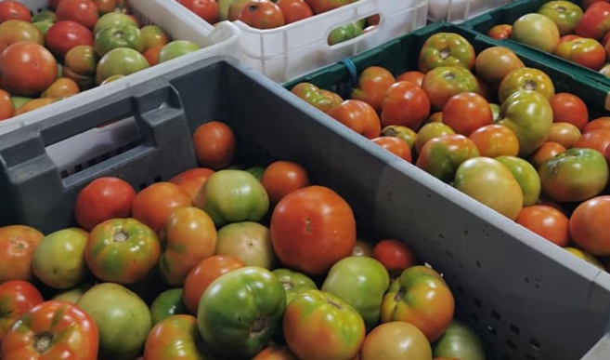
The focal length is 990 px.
camera-to-tomato at (312, 229) distance (centimeters) ... 93.1
the green tomato at (359, 286) depth from viewpoint (centimeters) ... 90.1
depth reading for the point at (465, 218) (centimeters) ... 87.3
distance camera to the point at (493, 249) (centimeters) ... 85.6
distance camera to the point at (123, 110) (centimeters) ... 103.6
